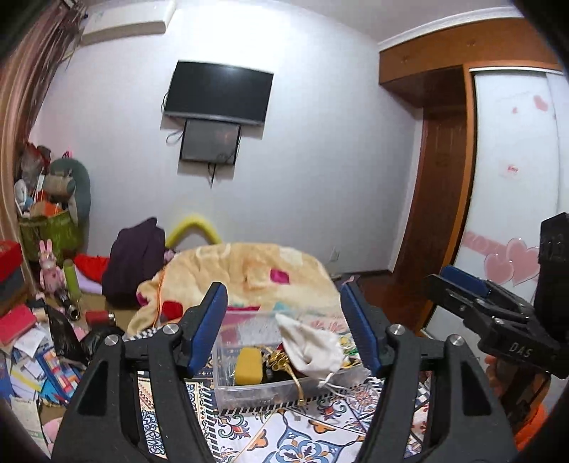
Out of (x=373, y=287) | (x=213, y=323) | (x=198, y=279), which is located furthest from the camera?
(x=373, y=287)

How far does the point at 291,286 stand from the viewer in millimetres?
835

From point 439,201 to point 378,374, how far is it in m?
2.32

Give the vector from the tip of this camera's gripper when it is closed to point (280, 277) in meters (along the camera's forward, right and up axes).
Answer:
(0.749, -0.016, -0.158)

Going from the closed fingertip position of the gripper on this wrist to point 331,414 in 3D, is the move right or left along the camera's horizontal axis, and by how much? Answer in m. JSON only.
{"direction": "right", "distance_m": 0.071}

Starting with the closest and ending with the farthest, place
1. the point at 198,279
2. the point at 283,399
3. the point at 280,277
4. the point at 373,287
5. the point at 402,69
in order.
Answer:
the point at 283,399 → the point at 198,279 → the point at 280,277 → the point at 402,69 → the point at 373,287

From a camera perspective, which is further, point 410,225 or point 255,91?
point 410,225

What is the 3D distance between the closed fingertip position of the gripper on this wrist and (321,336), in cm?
18.5

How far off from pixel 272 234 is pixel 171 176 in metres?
0.91

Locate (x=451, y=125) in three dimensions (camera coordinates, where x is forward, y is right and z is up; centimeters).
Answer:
(155.1, 169.8, 106.2)

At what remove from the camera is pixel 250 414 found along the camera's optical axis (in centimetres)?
23.0

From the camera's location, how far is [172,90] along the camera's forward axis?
1.13 m

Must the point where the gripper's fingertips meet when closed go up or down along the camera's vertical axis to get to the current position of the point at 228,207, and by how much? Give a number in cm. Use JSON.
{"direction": "up", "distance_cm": 20.5}

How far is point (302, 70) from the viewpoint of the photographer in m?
1.44

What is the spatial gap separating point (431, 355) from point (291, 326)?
0.25 metres

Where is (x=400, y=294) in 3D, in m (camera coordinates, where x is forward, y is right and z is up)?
(2.047, 1.245, -0.688)

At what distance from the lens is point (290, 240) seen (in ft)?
6.10

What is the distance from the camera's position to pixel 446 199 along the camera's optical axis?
5.600 ft

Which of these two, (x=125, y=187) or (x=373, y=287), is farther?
(x=373, y=287)

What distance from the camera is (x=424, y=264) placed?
193.9 cm

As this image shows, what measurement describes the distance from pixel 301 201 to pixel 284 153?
416 millimetres

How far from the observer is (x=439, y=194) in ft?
5.88

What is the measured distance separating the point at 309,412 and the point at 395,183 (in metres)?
2.31

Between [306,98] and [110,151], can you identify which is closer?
[110,151]

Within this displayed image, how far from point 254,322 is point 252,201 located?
1.34 metres

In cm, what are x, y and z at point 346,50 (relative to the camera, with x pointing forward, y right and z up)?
(148.7, 58.3, 169.6)

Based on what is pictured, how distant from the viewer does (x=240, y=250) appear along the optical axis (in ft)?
3.01
